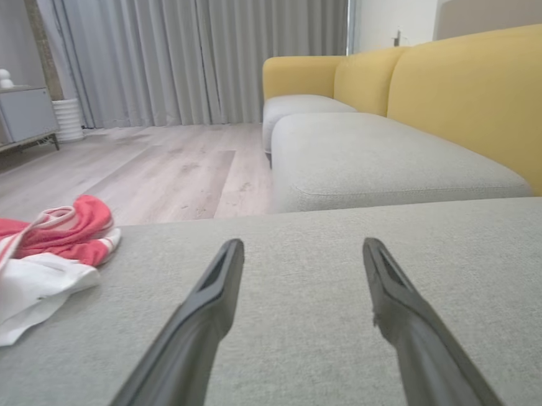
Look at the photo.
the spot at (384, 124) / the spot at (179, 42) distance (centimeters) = 293
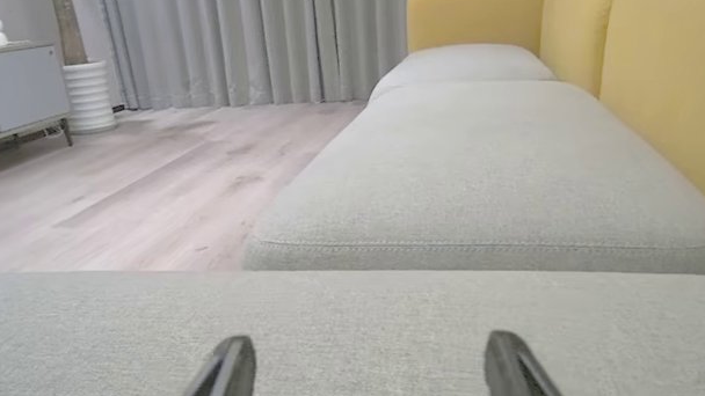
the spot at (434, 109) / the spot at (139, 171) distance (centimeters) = 163
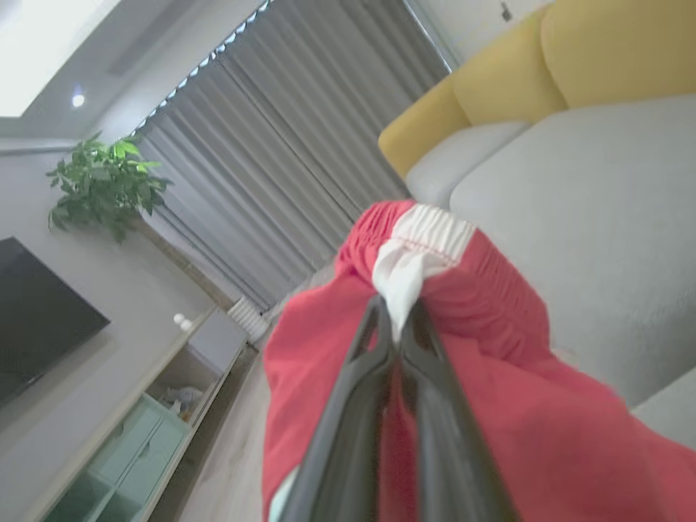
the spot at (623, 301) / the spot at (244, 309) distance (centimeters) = 296
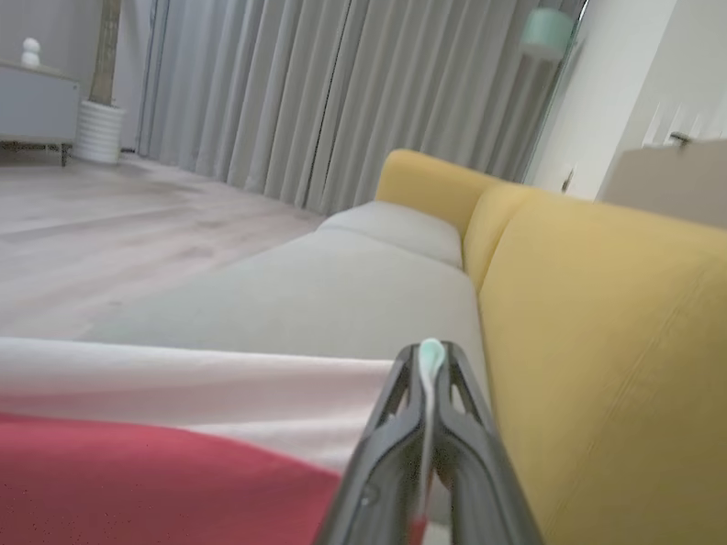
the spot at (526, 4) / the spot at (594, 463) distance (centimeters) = 359
